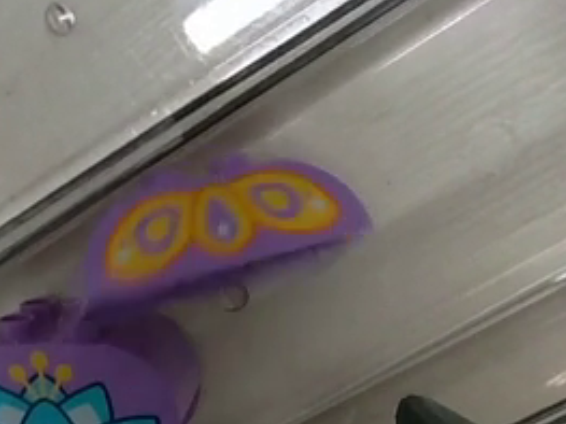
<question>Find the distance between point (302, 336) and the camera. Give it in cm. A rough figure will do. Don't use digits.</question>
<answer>twenty-two centimetres</answer>
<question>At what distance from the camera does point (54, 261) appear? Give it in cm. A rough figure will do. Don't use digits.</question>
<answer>twenty-two centimetres</answer>
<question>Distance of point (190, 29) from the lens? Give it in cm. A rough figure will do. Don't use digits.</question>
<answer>twenty-one centimetres</answer>
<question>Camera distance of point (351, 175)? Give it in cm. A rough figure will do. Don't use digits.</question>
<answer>twenty-one centimetres</answer>
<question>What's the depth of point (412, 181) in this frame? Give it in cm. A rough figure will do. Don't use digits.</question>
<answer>twenty-one centimetres</answer>
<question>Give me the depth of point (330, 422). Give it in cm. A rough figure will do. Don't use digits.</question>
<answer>twenty-two centimetres</answer>
